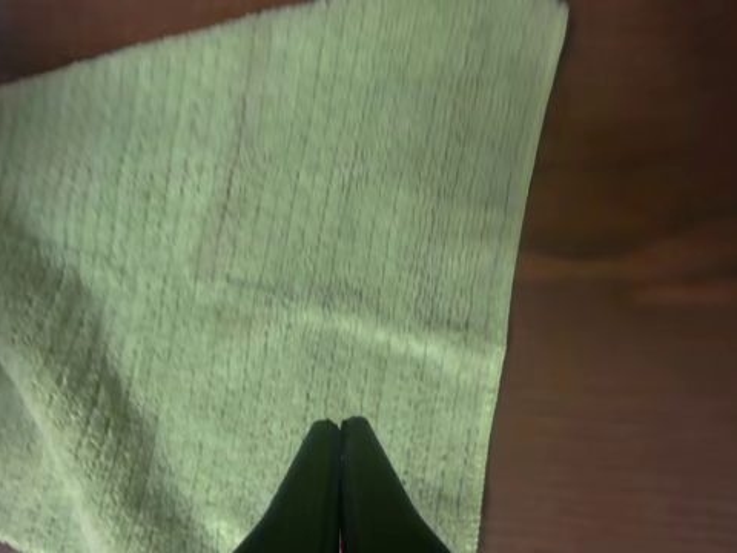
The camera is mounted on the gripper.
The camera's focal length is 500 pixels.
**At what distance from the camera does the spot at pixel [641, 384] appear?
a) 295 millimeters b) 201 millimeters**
b

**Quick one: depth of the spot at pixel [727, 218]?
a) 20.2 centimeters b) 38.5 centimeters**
a

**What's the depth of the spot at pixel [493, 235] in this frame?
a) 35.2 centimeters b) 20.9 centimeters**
b

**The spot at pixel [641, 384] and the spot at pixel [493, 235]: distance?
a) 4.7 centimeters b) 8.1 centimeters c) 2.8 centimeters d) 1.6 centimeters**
b

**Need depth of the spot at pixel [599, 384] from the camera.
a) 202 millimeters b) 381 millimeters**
a

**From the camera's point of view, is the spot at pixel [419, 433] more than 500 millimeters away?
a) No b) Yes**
a

